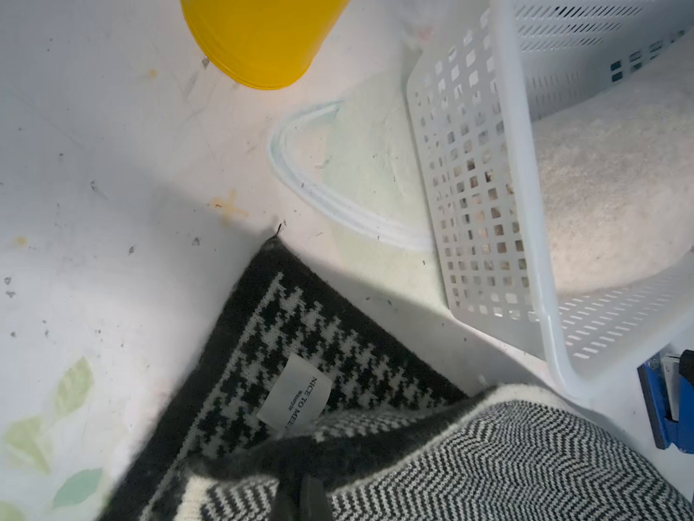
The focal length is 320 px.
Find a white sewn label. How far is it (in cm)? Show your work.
Position in the image: (295, 393)
Edges: (273, 385), (321, 412)
Apparent size = √((321 - 273)² + (412 - 385)²) = 55 px
Actual size ≈ 4.2 cm
Depth = focal length × actual size / apparent size = 320 × 4.2 / 55 = 24.4 cm
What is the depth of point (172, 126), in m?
0.193
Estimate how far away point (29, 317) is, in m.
0.170
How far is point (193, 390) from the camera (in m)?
0.201
